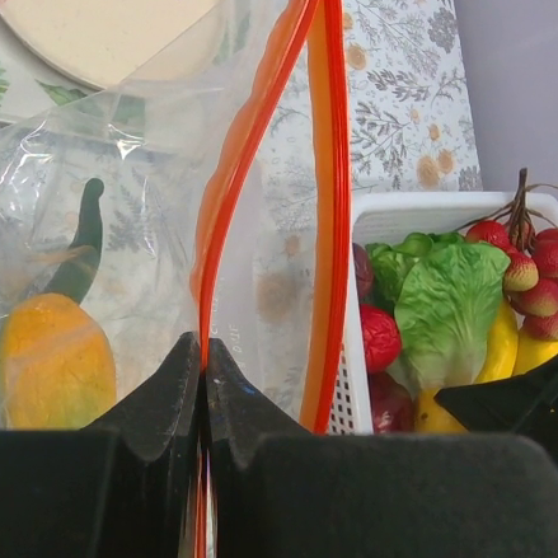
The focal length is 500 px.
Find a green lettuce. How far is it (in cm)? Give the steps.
Position in the image: (450, 296)
Opposite edges: (423, 387), (464, 244)
Size in the image = √((464 − 423)² + (387 − 244)²) = 149 px
Real size ≈ 13.5 cm
Distance = focal length × real size / size in the image = 500 × 13.5 / 149 = 45.3 cm
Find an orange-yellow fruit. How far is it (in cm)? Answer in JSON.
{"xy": [52, 360], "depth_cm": 24.2}
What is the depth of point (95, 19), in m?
0.371
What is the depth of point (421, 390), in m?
0.460
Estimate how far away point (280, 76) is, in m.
0.129
